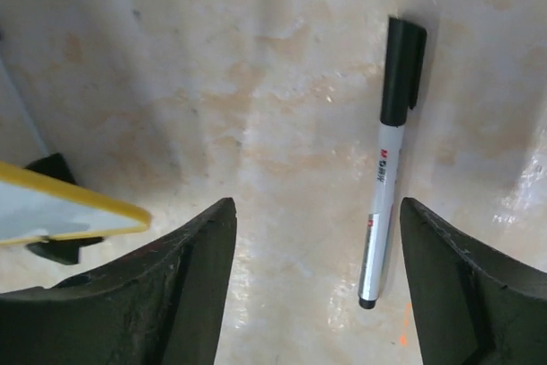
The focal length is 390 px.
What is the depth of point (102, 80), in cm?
22.4
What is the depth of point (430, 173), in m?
0.170
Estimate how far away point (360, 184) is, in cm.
18.5
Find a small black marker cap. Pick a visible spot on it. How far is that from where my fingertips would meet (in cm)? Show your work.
Where the fingertips would meet: pixel (319, 205), depth ≈ 14.9 cm
Small black marker cap: pixel (407, 34), depth ≈ 14.6 cm
Ahead = object depth − fingertip depth = 14.6 − 14.9 = -0.3 cm
Right of the fingertips ≈ 3.3 cm
Down from the fingertips ≈ -6.4 cm
Straight-line distance = √(ahead² + right² + down²) = √((-0.3)² + 3.3² + (-6.4)²) = 7.2 cm
